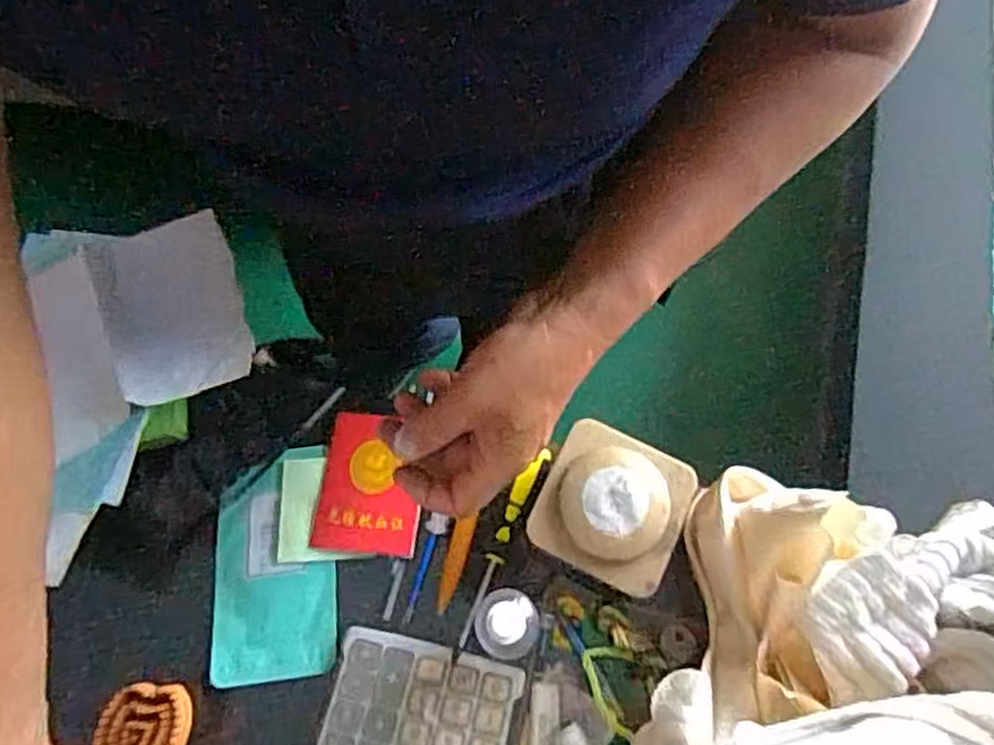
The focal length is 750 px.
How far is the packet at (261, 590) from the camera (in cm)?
57.2
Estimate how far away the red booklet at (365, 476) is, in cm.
58.6
